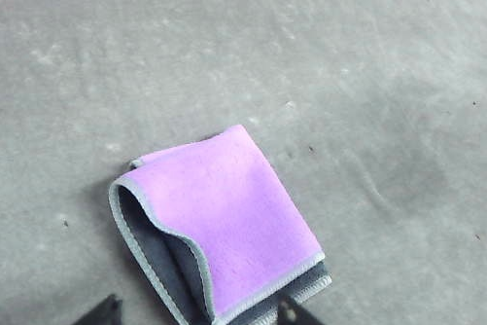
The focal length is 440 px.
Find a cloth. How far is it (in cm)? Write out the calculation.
Location: (220, 233)
Endpoints: (164, 150), (271, 323)
Apparent size = √((271 - 164)² + (323 - 150)²) = 203 px
Physical size ≈ 13.5 cm
Depth = focal length · physical size / apparent size = 440 · 13.5 / 203 = 29.3 cm
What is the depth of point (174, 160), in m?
0.29
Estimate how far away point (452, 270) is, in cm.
36.9
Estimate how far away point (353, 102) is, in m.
0.43
